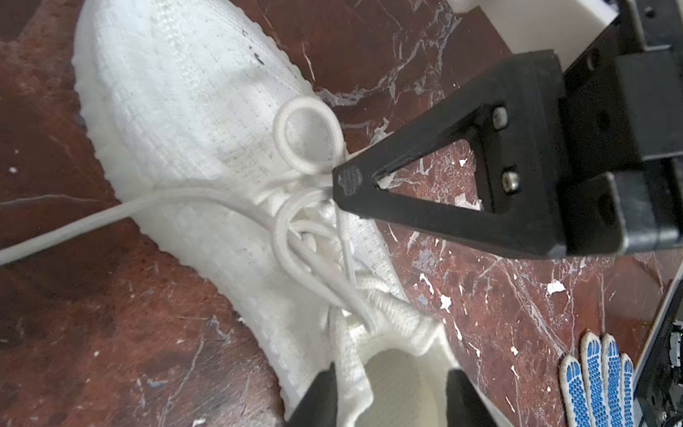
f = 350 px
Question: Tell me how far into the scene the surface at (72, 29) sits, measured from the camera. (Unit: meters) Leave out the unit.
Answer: 0.153

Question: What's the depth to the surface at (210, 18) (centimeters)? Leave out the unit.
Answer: 14.6

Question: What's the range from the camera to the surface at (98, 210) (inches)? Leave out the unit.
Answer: 6.1

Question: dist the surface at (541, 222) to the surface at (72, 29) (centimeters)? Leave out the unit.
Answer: 19.2

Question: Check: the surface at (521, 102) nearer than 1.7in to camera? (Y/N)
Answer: N

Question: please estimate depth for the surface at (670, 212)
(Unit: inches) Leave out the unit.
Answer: 3.0

